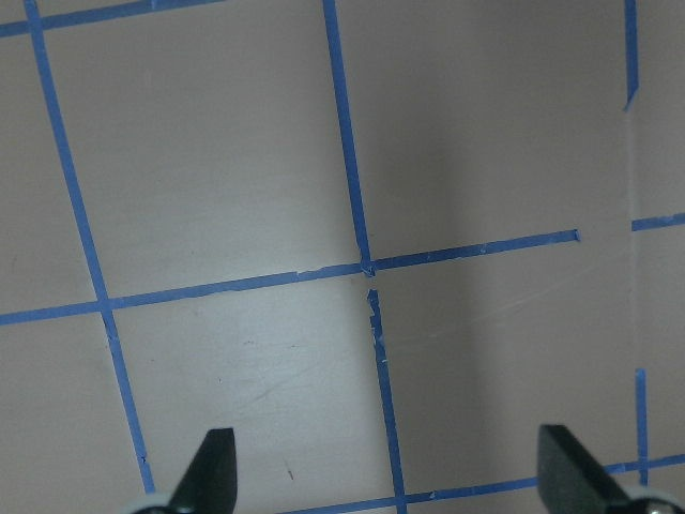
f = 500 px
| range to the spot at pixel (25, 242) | 43cm. |
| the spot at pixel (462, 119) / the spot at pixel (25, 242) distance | 39cm. |
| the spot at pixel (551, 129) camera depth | 42cm. |
